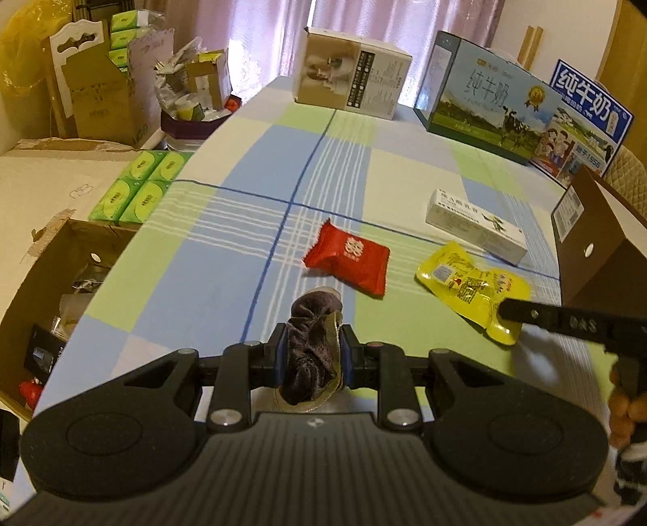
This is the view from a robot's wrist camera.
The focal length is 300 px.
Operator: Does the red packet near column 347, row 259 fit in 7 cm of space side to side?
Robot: Yes
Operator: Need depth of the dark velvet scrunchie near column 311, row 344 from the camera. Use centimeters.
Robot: 14.4 cm.
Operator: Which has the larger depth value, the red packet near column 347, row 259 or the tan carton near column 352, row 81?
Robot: The tan carton, it's more distant.
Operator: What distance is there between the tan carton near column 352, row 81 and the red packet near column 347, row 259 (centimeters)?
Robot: About 37.7 cm apart.
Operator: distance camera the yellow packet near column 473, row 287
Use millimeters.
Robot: About 240 mm.
